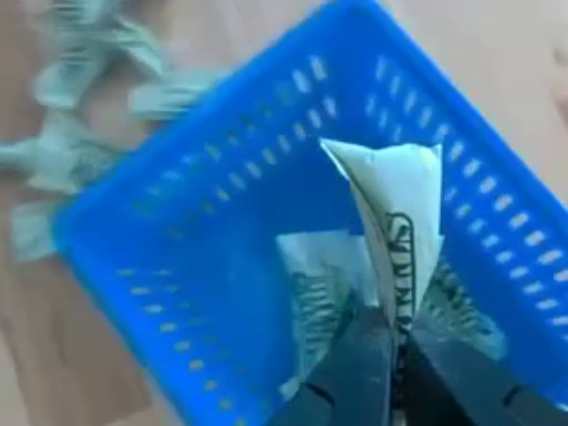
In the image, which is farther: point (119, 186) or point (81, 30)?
point (81, 30)

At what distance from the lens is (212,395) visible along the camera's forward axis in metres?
0.17

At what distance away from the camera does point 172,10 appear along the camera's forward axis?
0.787ft

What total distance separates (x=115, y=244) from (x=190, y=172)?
31 mm

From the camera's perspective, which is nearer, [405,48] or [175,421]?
[405,48]

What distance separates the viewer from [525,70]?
0.705ft

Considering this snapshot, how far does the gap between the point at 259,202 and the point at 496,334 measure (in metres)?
0.09

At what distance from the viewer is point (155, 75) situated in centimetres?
22.9

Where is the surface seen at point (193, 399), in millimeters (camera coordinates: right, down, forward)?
(-23, 49, 156)

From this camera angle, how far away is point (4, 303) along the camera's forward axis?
0.741 feet

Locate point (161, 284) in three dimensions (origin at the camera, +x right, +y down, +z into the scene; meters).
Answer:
(-0.040, 0.024, 0.200)

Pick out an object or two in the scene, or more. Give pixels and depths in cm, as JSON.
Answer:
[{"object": "basket", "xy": [190, 230], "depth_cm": 20.8}]

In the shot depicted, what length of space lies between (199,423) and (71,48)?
0.15 meters

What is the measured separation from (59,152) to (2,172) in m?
0.03

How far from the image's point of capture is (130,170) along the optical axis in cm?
16.9

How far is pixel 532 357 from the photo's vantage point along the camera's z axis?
0.19m

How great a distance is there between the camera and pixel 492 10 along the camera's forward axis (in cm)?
22.1

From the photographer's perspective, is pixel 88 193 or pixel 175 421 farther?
pixel 175 421
